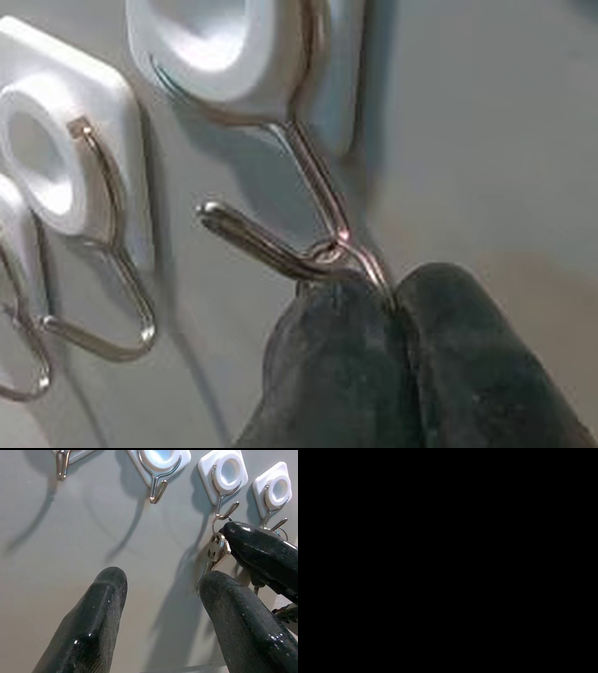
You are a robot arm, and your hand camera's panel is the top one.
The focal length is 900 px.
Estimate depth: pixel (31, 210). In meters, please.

0.185 meters

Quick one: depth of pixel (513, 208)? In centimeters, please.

9.3 centimeters

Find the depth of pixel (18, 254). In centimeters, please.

19.4 centimeters

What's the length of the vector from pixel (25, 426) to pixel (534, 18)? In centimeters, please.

20.6 centimeters

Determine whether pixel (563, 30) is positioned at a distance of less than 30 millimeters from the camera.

nope

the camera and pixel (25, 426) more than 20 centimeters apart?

yep

